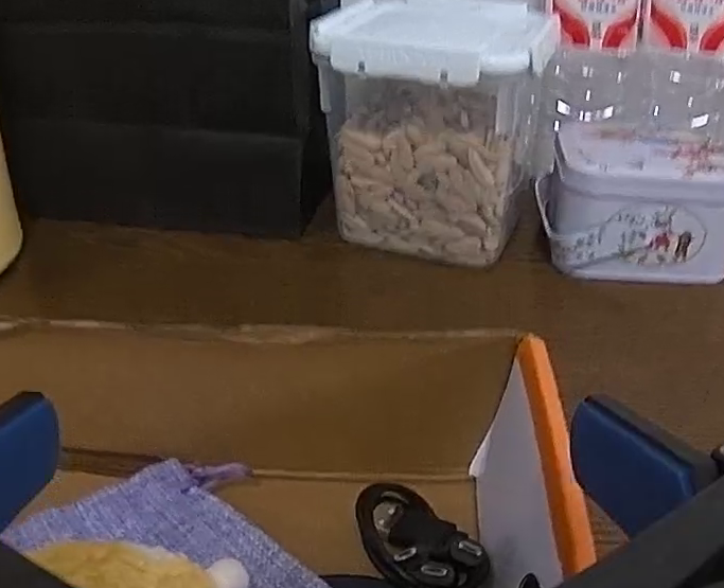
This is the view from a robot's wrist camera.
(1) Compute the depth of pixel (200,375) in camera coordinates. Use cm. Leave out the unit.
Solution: 27.4
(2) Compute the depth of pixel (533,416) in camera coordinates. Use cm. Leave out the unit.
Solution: 23.3
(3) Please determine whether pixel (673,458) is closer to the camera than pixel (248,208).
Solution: yes
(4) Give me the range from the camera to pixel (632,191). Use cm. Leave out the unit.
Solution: 39.4
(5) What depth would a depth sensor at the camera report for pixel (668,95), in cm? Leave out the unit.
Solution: 44.0
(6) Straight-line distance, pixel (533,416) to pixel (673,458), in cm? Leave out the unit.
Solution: 13.1
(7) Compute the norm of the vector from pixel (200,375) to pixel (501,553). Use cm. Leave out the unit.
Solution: 12.0
